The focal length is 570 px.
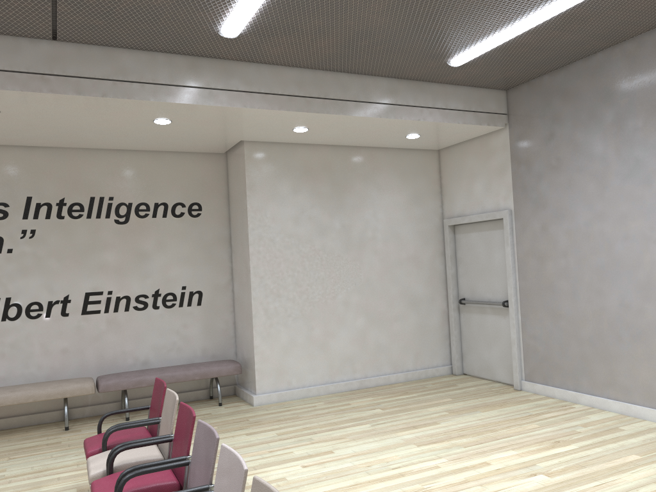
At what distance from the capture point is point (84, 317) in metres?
7.43

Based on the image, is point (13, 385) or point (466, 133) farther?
point (466, 133)

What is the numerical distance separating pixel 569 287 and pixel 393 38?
3.59 m

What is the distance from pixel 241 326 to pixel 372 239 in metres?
2.27

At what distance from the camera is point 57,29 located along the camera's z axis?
197 inches

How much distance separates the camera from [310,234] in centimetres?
795

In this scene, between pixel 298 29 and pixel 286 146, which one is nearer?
pixel 298 29

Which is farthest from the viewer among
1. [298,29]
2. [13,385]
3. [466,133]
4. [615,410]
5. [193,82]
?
[466,133]

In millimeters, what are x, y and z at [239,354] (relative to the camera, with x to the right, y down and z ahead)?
(-1273, 1550, 8148)

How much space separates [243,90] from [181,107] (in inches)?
26.5

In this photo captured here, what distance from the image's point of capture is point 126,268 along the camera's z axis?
25.2ft

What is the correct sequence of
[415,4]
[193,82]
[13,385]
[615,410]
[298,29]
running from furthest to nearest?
1. [13,385]
2. [615,410]
3. [193,82]
4. [298,29]
5. [415,4]

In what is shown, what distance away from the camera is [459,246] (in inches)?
342

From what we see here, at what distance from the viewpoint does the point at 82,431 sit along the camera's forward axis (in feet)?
21.8

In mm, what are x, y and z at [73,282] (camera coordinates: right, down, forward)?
(-3307, 473, 7397)

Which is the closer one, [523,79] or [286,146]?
[523,79]

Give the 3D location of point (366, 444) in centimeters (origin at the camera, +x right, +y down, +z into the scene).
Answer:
(38, 196, 561)

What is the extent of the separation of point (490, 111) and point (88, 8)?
196 inches

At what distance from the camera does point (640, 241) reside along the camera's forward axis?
594cm

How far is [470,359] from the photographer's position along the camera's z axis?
856 centimetres

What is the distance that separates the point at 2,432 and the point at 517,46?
7.38 m

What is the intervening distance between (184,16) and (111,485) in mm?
3737

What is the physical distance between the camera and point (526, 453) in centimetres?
512
